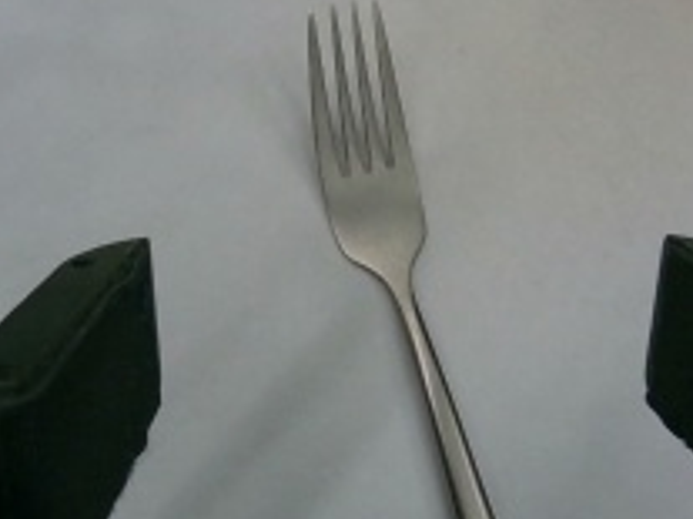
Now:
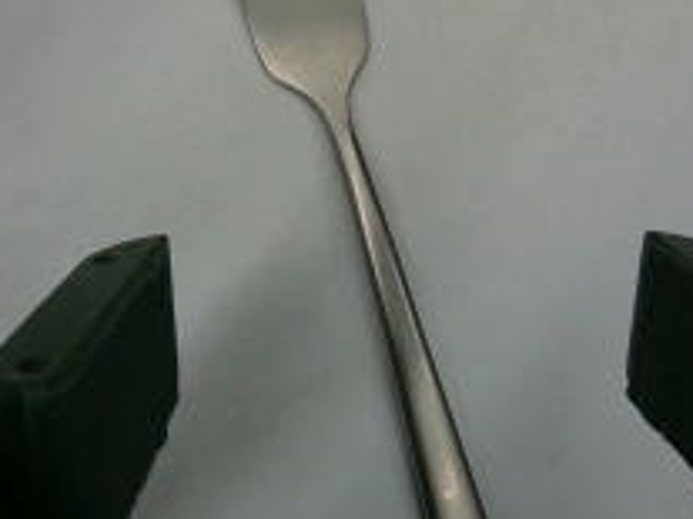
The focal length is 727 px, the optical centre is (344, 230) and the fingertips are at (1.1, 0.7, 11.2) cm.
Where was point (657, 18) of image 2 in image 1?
[662, 207]
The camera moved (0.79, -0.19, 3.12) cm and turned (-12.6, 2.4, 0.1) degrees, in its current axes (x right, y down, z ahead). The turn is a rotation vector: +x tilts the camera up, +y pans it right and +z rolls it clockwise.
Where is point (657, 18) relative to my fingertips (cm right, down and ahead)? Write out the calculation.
Same point in image 1: (662, 207)
Lens distortion: small, but the shift is too small to rely on once the turn is undone
Depth ≈ 15.7 cm
Right of the camera = (x − centre x) × depth / focal length = (657 − 344) × 15.7 / 727 = 6.8 cm
Down from the camera = (y − centre y) × depth / focal length = (18 − 230) × 15.7 / 727 = -4.6 cm
From the fingertips = (right, down, depth) − fingertips = (6.8, -4.6, 15.7) − (1.1, 0.7, 11.2) = (5.7, -5.3, 4.5) cm
If I closed now, would that point be between the fingertips? no
